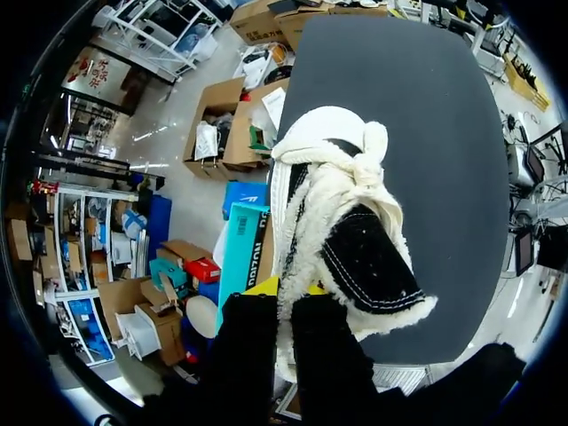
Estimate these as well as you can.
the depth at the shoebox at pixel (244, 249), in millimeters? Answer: Roughly 399 mm.
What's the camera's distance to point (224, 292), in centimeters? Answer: Roughly 36 cm.
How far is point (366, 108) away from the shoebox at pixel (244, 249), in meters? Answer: I'd say 0.45 m.
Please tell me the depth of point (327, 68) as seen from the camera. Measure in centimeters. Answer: Around 44 cm.
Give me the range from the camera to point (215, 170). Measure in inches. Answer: I'd say 48 in.
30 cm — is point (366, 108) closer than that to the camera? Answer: No
